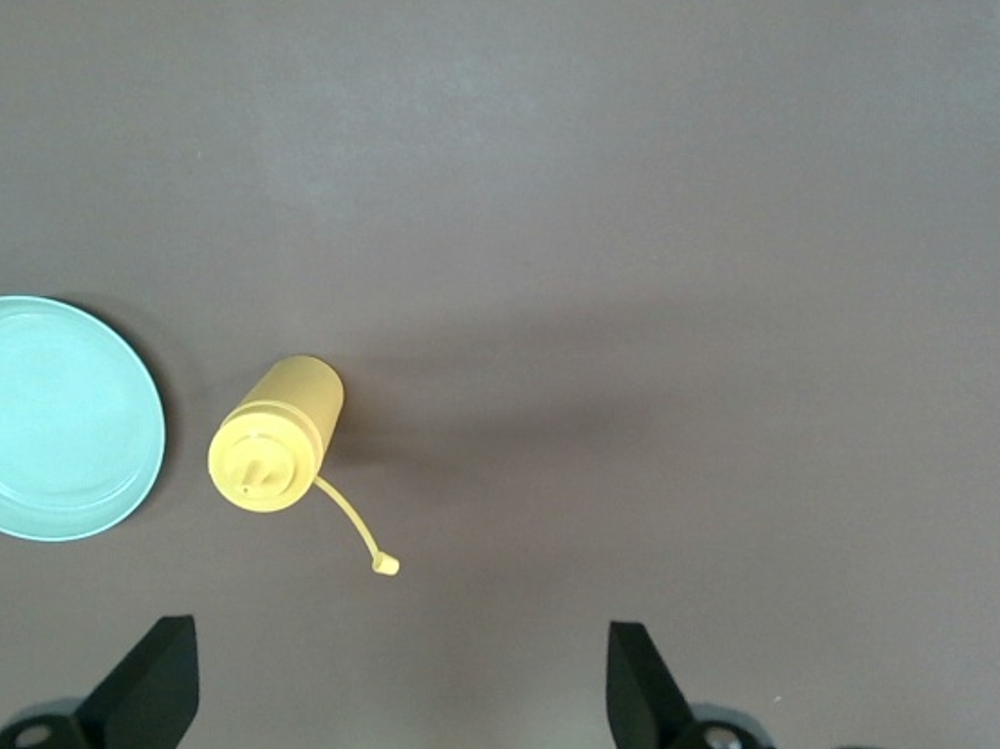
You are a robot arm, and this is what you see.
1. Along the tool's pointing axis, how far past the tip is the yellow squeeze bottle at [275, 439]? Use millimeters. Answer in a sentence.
Depth-wise, along the approach, the yellow squeeze bottle at [275, 439] lies in front of the fingers by 236 millimeters.
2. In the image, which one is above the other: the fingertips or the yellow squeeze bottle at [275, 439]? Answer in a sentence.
The yellow squeeze bottle at [275, 439] appears above the fingertips in the image.
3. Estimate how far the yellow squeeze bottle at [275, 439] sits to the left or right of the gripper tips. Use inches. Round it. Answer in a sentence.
The off-center distance of the yellow squeeze bottle at [275, 439] from the gripper centerline is 4 inches left.
